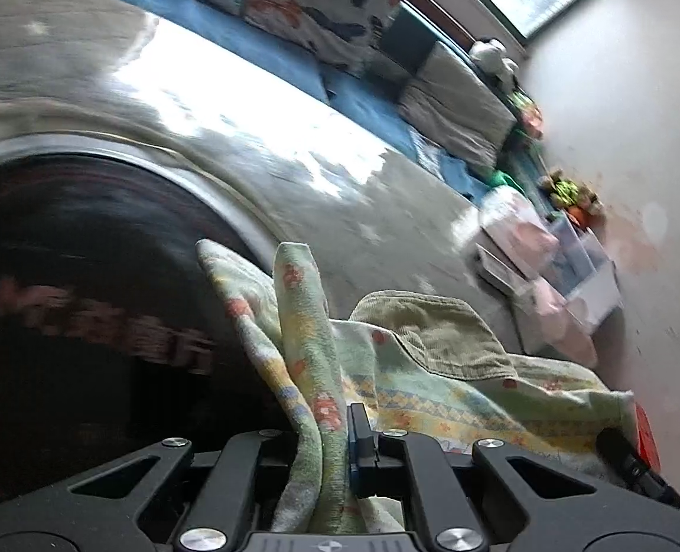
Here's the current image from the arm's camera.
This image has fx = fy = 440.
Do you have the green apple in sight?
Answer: No
